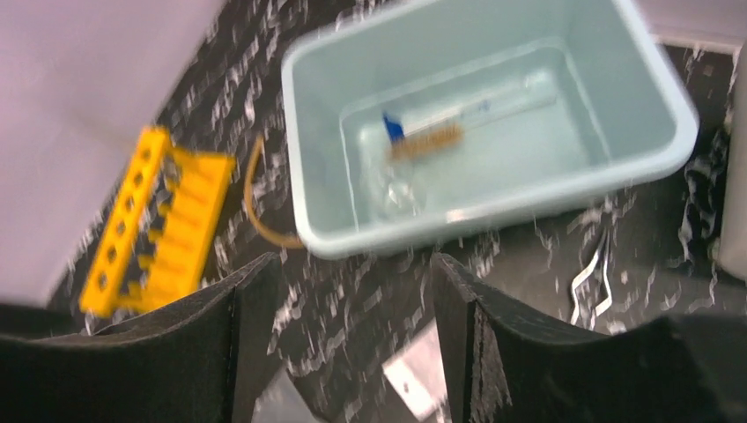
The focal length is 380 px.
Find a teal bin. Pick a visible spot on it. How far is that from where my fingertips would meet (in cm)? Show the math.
Where the fingertips would meet: at (353, 260), depth: about 14.9 cm
Teal bin: at (494, 207), depth: about 27.0 cm
Ahead = object depth - fingertip depth = 27.0 - 14.9 = 12.1 cm
Right of the fingertips: about 9.3 cm
Down from the fingertips: about -2.3 cm
Total distance = sqrt(ahead^2 + right^2 + down^2) = sqrt(12.1^2 + 9.3^2 + (-2.3)^2) = 15.4 cm
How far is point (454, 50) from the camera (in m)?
0.400
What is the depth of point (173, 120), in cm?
61.5
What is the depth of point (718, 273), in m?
0.334
